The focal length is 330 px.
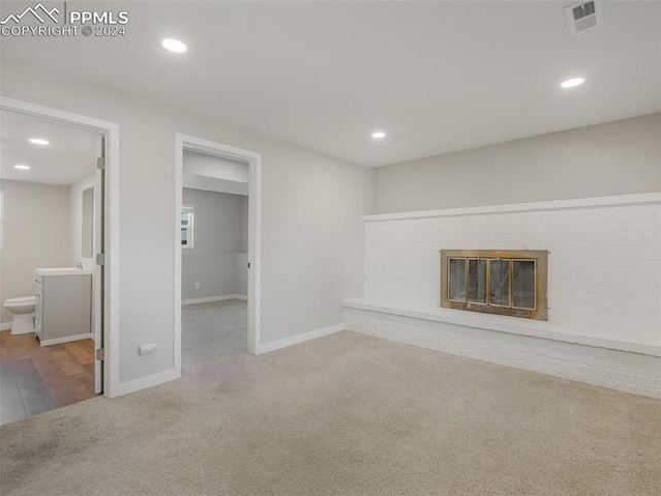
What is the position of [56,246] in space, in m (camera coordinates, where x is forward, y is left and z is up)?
(5.38, 4.48, 0.02)

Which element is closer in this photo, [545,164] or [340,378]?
[340,378]

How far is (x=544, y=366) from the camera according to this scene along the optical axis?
3134 millimetres

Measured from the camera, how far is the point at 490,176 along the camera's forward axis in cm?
393

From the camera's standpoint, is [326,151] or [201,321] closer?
[326,151]

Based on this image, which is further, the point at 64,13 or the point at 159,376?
the point at 159,376

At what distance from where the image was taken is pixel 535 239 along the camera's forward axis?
3.54 m

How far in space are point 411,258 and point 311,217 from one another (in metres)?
1.48

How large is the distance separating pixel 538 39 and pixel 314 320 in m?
3.47

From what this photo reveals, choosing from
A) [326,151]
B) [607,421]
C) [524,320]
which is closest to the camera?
[607,421]

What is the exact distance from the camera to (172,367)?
2.91 m

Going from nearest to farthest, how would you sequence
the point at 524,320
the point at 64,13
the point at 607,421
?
the point at 64,13, the point at 607,421, the point at 524,320

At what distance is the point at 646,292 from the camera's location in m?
2.93

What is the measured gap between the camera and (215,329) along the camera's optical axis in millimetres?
4798

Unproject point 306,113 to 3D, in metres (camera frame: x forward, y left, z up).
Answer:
(3.04, 0.22, 1.24)

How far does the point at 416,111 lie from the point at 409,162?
173cm

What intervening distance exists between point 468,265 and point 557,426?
2.04 metres

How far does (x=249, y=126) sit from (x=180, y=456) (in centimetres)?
286

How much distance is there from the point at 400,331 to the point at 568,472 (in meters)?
2.43

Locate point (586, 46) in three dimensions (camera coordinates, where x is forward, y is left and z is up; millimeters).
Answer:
(2022, -1568, 1238)

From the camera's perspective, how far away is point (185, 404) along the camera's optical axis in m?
2.47

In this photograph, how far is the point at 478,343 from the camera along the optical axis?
11.6 feet

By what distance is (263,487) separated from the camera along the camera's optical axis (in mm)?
1622
